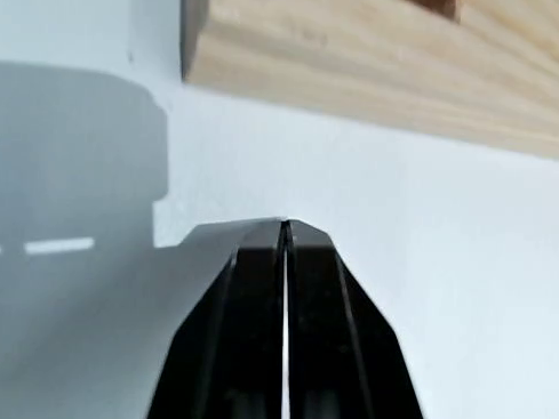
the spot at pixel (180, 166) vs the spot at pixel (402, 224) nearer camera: the spot at pixel (180, 166)
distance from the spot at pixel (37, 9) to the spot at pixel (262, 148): 7 centimetres
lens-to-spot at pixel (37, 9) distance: 9 centimetres
